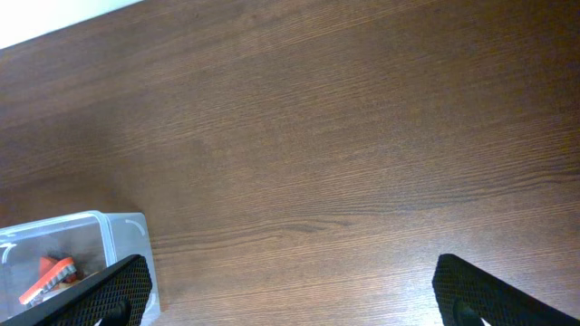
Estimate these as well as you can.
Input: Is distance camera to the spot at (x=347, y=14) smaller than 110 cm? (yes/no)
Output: Yes
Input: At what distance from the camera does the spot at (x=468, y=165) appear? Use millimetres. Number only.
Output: 389
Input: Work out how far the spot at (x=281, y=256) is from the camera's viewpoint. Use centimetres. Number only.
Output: 42.1
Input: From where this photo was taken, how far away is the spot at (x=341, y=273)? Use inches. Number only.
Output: 16.0
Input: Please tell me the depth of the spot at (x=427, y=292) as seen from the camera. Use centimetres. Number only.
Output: 38.6
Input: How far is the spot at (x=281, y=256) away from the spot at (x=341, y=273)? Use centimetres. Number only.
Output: 8.6
